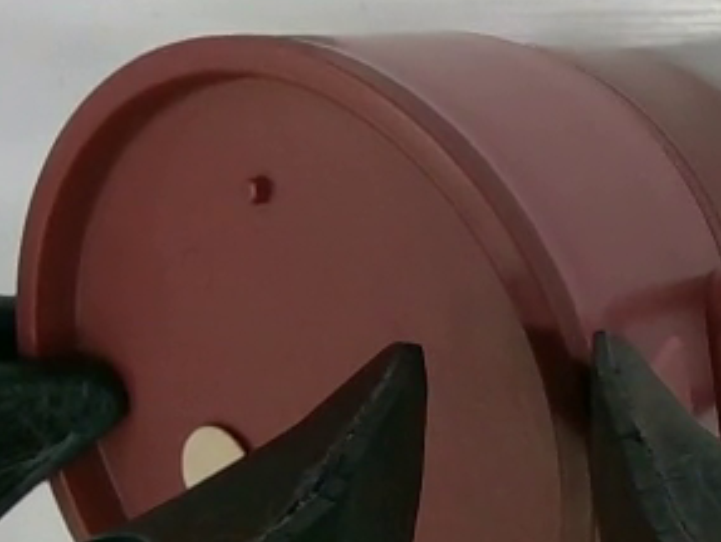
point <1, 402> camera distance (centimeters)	22.7
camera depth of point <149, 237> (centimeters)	22.1
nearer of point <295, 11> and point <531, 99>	point <531, 99>
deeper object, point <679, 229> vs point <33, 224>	point <33, 224>
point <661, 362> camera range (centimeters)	16.5
